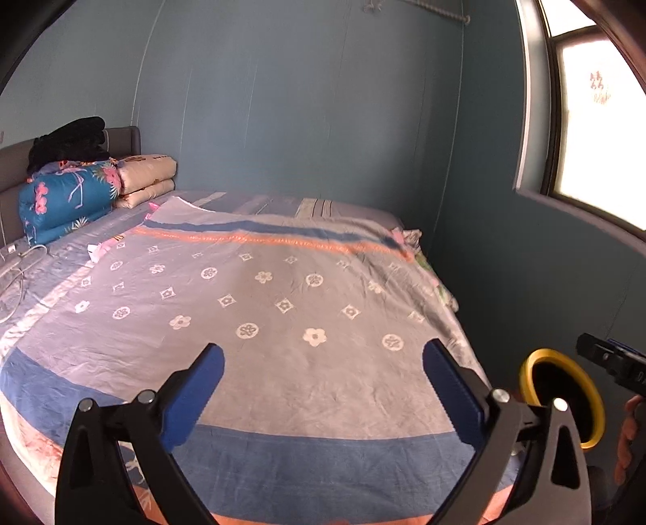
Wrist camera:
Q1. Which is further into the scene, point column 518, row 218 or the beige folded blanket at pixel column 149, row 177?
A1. beige folded blanket at pixel column 149, row 177

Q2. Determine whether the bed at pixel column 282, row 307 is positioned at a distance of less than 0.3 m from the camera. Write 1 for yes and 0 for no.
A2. 0

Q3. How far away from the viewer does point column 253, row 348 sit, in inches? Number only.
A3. 16.8

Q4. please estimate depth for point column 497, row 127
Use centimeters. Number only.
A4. 86.1

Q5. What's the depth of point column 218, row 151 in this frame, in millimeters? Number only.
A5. 1585

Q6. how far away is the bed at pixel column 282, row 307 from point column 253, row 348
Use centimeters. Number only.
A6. 13.6

